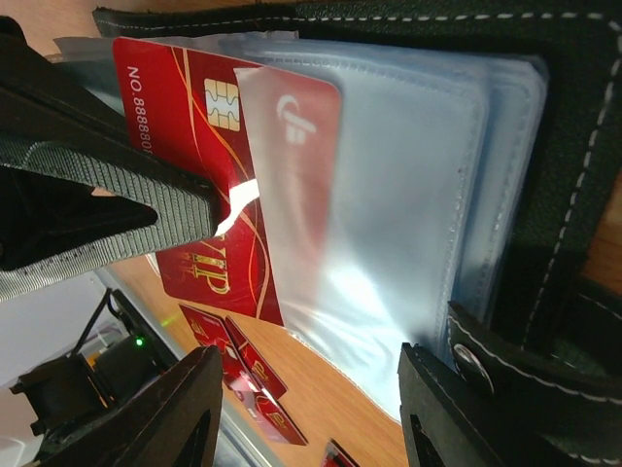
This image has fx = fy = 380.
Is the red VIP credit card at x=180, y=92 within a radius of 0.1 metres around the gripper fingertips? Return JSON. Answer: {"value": true}
